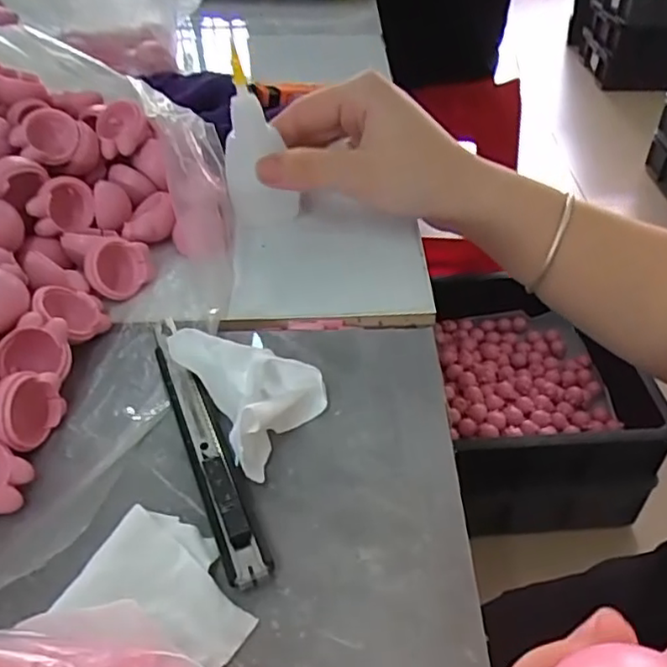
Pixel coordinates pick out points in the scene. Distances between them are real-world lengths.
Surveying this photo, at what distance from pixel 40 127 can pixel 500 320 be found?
40.57 inches

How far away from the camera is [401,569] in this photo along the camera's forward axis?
0.210 meters

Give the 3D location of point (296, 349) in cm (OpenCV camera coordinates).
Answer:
(-1.6, 0.7, 28.8)

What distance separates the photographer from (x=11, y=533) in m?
0.224

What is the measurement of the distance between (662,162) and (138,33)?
186.9cm

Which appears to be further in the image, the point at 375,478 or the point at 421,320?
the point at 421,320

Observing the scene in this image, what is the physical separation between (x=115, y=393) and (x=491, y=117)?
1.163m

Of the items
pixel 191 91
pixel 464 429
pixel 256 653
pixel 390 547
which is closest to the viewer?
pixel 256 653

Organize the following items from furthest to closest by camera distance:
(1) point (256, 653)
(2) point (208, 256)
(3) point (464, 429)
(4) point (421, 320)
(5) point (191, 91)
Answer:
(3) point (464, 429), (5) point (191, 91), (2) point (208, 256), (4) point (421, 320), (1) point (256, 653)

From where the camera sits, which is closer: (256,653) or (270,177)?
(256,653)

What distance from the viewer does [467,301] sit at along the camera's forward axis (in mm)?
1217

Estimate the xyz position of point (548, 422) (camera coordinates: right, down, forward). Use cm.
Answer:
(35.4, 14.5, 104.0)

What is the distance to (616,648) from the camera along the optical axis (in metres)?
0.102

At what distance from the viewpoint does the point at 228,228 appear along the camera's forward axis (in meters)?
0.346

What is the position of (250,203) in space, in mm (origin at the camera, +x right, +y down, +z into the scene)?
(-45, -70, 346)

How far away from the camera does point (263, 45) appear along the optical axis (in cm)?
61.6

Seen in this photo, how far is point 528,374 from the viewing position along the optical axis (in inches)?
44.70

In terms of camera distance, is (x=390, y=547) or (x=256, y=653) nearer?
(x=256, y=653)

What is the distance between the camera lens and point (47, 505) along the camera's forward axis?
0.229 m

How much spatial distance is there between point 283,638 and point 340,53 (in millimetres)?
576

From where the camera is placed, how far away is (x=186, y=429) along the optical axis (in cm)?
24.4

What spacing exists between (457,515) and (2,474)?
16.1 centimetres

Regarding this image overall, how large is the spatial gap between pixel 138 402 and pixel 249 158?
144 millimetres
